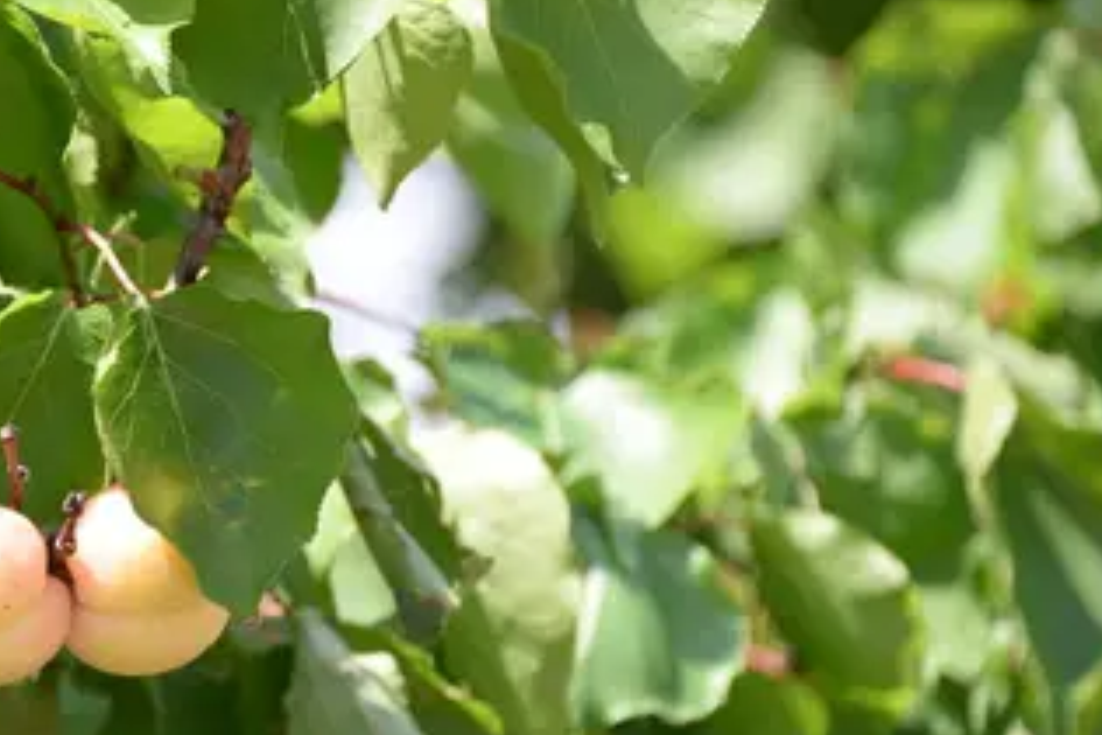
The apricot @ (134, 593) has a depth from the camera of 907 millimetres.
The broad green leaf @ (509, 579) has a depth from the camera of 1040 millimetres.
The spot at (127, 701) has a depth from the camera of 1064 millimetres.
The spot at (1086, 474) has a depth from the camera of 1158 millimetres.
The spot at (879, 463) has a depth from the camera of 1168 millimetres.
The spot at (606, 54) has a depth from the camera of 874 millimetres.
